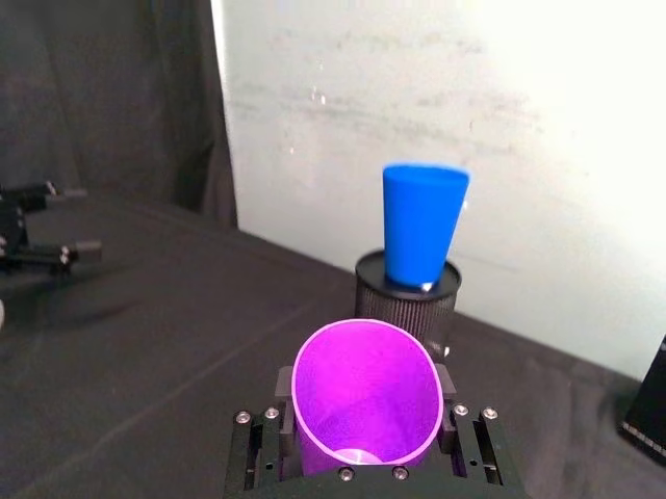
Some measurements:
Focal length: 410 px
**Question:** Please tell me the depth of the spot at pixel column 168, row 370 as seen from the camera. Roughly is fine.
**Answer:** approx. 35 cm

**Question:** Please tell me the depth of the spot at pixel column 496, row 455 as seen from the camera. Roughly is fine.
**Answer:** approx. 12 cm

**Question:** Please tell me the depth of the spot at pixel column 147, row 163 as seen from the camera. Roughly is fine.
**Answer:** approx. 88 cm

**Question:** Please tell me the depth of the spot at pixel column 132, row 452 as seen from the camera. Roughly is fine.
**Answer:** approx. 27 cm

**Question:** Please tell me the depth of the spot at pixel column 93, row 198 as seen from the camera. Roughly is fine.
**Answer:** approx. 75 cm

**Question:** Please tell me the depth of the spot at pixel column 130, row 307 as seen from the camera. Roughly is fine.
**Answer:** approx. 43 cm

